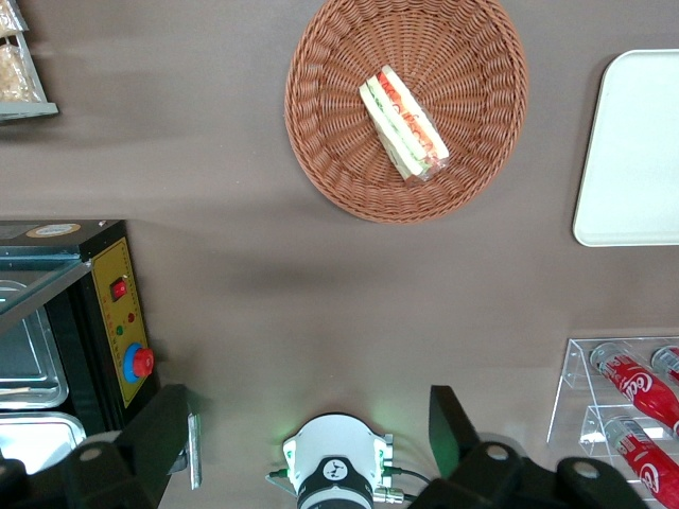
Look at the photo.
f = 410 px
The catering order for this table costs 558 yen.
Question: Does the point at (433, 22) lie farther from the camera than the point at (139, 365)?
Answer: no

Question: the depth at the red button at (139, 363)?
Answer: 0.591 metres

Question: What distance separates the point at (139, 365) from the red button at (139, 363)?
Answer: 0.003 metres

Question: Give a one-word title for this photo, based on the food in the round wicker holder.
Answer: Sandwich

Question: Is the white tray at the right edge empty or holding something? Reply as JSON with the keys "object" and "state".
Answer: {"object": "white tray", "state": "empty"}

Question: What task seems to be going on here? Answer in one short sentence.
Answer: A robot seems to be handling food and drink items on a table.

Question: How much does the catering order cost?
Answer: 558 yen

